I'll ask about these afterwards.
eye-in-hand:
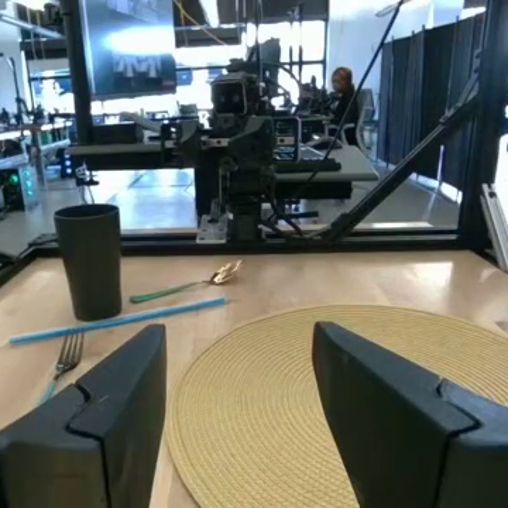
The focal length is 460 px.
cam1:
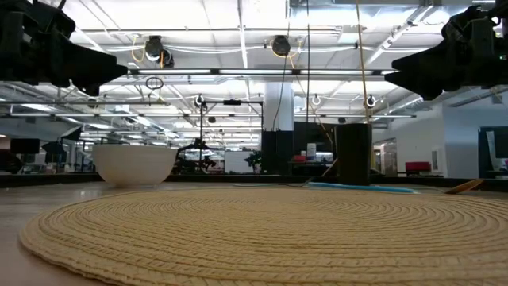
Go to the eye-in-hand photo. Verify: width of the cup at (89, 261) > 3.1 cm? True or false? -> true
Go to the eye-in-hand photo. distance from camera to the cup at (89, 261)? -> 52.5 cm
